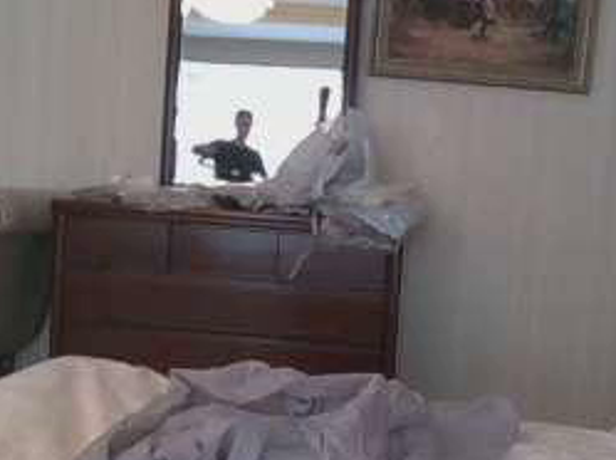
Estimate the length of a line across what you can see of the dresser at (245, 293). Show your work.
Actual span: about 112.5 cm
Opposite edges: (55, 279), (395, 304)
Span in the image = sqrt((395 - 55)^2 + (304 - 279)^2) = 341 px
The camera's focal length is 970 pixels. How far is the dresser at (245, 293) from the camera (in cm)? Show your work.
Depth = focal length * actual span / span in the image = 970 * 112.5 / 341 = 320.0 cm
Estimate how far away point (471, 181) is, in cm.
355.7
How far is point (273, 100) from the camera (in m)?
3.56
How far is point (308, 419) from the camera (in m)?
1.19
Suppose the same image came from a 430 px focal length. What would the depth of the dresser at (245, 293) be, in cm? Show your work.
Depth = focal length * actual span / span in the image = 430 * 112.5 / 341 = 141.9 cm
